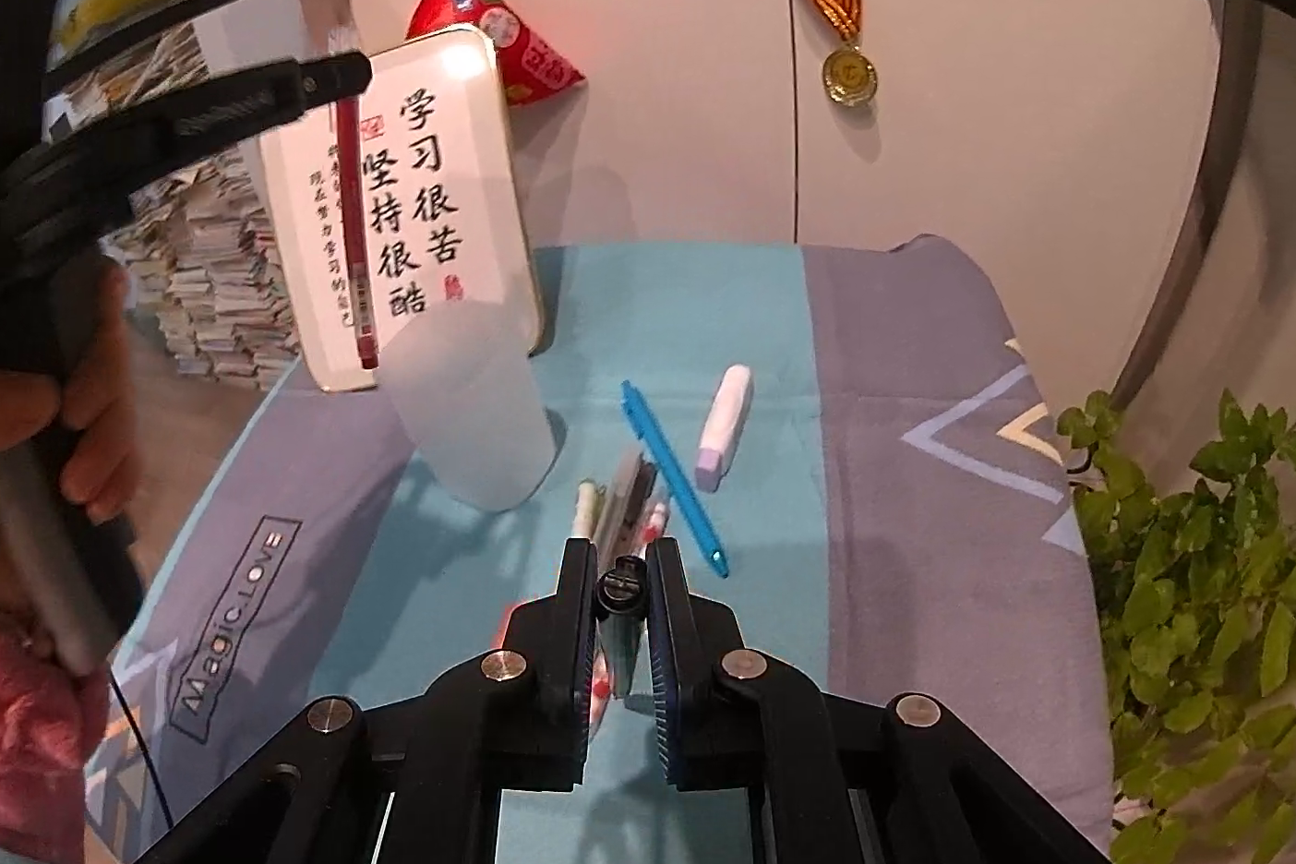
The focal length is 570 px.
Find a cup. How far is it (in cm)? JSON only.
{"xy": [456, 421], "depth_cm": 25.6}
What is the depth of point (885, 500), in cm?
27.4
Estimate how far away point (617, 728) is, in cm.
21.8
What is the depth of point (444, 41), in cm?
31.4
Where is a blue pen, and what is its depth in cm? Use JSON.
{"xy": [635, 408], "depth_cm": 33.7}
